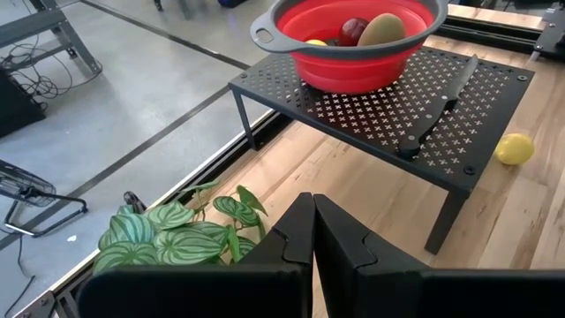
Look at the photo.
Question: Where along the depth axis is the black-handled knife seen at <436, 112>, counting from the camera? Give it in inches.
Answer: 11.7

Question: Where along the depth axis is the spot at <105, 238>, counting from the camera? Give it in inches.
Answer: 10.5

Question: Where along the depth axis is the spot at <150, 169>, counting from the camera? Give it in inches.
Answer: 68.0

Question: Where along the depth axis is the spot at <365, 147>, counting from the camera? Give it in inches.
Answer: 11.6

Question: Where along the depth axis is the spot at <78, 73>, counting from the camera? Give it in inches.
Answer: 106.1

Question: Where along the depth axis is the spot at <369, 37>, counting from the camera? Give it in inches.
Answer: 13.0

